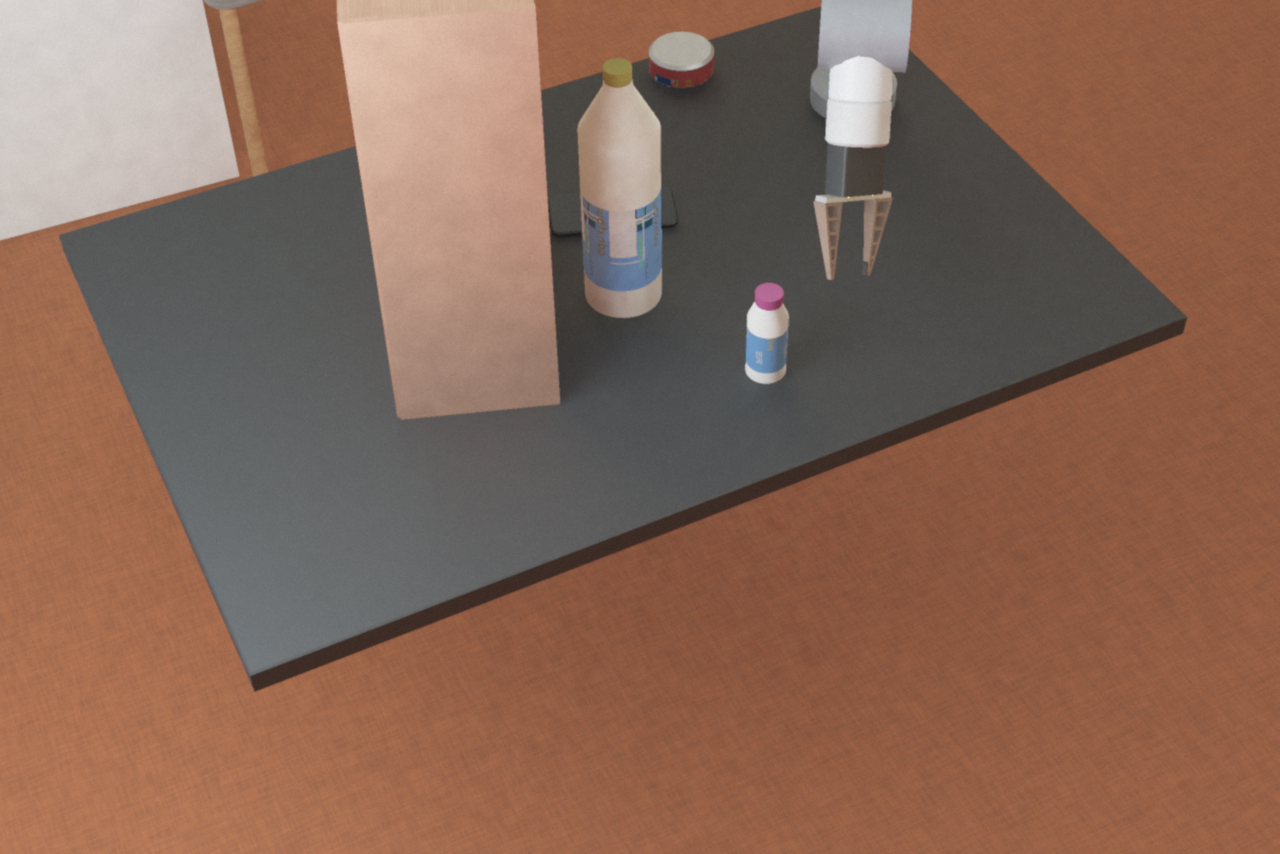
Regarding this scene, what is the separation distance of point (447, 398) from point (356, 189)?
1.356ft

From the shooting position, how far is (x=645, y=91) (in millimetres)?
2438

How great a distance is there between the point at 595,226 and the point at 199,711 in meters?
1.08

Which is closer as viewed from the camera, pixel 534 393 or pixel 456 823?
pixel 534 393

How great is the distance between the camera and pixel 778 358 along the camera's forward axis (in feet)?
6.69

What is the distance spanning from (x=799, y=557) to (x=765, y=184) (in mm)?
779

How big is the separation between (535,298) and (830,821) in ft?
3.26

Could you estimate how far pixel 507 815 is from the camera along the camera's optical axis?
2582 millimetres

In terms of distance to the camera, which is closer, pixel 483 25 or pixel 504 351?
pixel 483 25

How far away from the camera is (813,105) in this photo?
2400 millimetres

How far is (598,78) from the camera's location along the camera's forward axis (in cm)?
245.9

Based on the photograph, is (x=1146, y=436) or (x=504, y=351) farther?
(x=1146, y=436)

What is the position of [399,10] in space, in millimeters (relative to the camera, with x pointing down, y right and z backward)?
(-372, -215, -1684)

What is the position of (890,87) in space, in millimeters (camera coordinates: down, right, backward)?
(-347, 256, -1928)

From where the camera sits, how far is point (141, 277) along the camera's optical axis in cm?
219.8

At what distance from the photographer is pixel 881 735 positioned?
104.92 inches

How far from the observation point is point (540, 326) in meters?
1.96

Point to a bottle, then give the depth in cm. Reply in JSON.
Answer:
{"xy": [767, 335], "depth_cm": 201.0}
